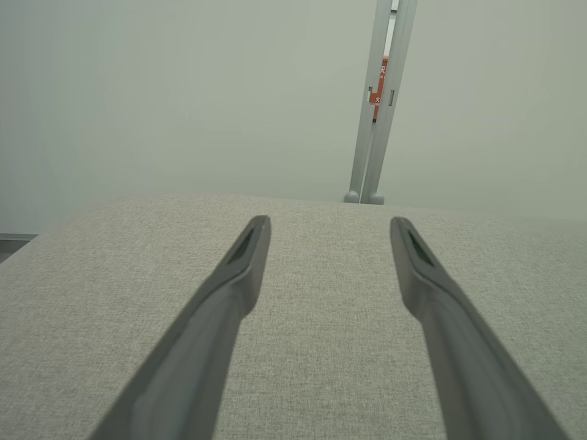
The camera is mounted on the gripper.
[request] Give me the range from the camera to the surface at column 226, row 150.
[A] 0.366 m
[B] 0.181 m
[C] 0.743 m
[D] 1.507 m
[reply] [C]
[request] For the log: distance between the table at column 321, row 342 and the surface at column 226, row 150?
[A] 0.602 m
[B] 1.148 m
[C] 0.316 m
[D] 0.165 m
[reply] [A]
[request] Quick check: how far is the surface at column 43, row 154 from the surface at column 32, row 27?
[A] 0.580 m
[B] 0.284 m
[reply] [B]
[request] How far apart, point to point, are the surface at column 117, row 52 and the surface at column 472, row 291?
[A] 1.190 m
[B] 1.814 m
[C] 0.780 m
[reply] [C]
